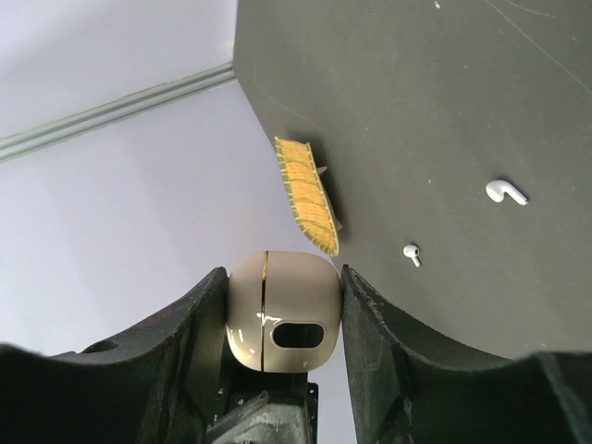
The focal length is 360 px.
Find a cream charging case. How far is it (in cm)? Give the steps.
Pixel: (284, 295)
Edge pixels: (283, 252), (283, 372)
Apparent span = 372 - 252 = 120 px
Physical span ≈ 4.8 cm
Depth = focal length · physical span / apparent span = 360 · 4.8 / 120 = 14.4 cm
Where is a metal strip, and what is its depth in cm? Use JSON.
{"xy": [46, 134], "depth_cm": 71.1}
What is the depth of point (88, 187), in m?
0.73
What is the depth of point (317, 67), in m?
0.47
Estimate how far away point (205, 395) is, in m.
0.10
